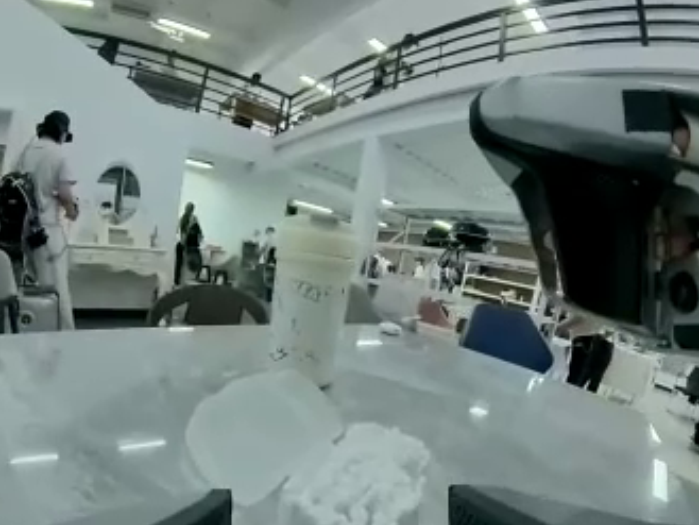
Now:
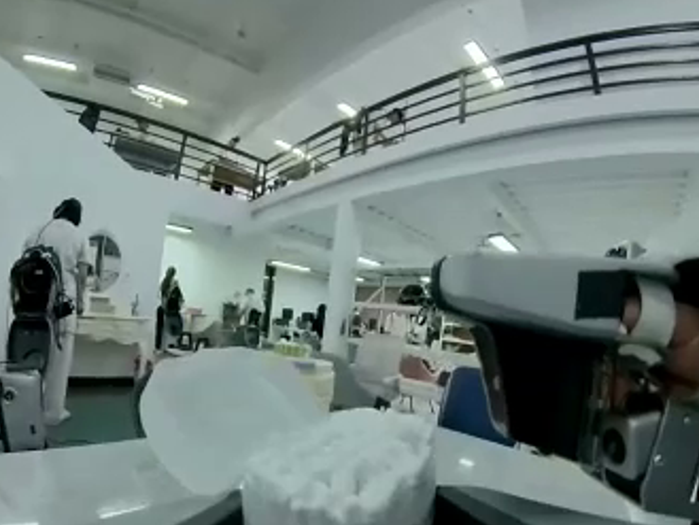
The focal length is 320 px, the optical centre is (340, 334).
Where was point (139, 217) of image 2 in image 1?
[158, 151]
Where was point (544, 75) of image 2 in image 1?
[590, 21]
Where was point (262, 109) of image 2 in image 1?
[288, 44]
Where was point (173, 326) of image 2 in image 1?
[192, 262]
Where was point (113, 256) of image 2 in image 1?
[132, 188]
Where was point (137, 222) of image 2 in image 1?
[155, 155]
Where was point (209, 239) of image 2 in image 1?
[230, 175]
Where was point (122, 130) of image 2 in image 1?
[142, 64]
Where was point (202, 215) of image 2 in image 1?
[224, 150]
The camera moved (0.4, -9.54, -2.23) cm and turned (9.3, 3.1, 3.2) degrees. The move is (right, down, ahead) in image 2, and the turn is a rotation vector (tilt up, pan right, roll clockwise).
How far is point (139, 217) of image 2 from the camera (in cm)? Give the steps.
In image 1: (158, 151)
Lens distortion: too large to triangulate
Depth ≈ 293.0 cm
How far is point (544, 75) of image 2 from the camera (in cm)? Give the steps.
In image 1: (590, 21)
Lens distortion: too large to triangulate
Depth ≈ 223.2 cm
